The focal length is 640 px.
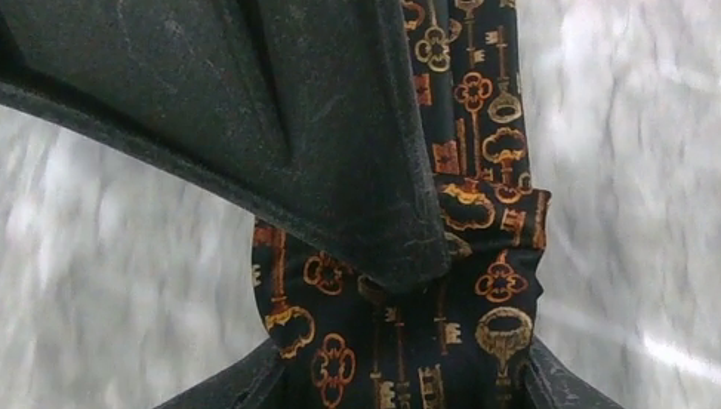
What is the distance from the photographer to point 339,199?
110 millimetres

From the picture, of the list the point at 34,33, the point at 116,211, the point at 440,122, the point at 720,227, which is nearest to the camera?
the point at 34,33

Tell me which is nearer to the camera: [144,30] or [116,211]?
[144,30]

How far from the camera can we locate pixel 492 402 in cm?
10.7

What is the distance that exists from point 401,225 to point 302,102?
0.086ft

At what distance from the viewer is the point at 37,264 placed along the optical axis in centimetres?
17.8

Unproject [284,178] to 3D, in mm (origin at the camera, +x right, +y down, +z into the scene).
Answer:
(-12, -4, 108)

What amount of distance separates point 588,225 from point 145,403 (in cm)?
11.9

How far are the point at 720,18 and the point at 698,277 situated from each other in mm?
78

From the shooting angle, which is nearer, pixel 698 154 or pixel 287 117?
pixel 287 117

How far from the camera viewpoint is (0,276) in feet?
0.59

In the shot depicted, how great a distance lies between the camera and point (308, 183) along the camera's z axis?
0.356 feet

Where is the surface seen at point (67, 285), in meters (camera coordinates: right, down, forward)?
(-0.075, 0.021, 0.175)

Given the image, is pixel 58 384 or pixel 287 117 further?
pixel 58 384

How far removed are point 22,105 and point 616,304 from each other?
12.9cm

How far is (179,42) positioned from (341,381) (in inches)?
2.37

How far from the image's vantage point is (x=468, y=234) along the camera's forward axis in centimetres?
11.8

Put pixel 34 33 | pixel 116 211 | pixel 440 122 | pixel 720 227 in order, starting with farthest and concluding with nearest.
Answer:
1. pixel 116 211
2. pixel 720 227
3. pixel 440 122
4. pixel 34 33

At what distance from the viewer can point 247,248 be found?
0.17 metres

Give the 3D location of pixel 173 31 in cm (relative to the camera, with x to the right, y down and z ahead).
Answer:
(-2.7, -2.5, 9.9)

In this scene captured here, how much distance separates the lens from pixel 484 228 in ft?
0.38

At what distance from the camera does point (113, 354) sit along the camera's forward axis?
167 mm

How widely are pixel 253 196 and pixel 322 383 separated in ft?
0.11
